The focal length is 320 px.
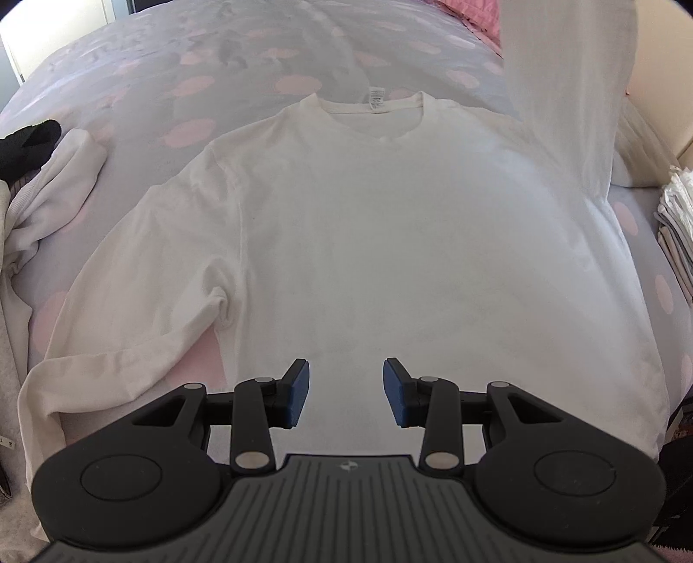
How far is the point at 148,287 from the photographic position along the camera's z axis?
0.261 meters

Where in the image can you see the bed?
(130,78)

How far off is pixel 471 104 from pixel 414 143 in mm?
200

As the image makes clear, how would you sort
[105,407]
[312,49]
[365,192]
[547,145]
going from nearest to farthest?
1. [105,407]
2. [365,192]
3. [547,145]
4. [312,49]

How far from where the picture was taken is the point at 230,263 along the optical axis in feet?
0.876

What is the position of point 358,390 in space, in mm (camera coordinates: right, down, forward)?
(9, 79, 245)

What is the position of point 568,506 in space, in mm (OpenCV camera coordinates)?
(41, 40, 39)

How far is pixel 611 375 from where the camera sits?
273 millimetres

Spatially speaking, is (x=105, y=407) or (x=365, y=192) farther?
(x=365, y=192)

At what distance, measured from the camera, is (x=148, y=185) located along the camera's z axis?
313mm

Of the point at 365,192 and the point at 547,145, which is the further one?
the point at 547,145

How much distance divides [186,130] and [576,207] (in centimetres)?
57.3

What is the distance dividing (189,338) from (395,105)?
0.423 meters

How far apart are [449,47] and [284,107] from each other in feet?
1.698

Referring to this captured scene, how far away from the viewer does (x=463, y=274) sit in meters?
0.302

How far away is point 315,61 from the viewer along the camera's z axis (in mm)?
475

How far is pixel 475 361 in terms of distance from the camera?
26.5 cm

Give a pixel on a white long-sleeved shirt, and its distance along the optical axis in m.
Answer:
(390, 243), 0.306 m

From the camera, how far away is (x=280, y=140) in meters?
0.360
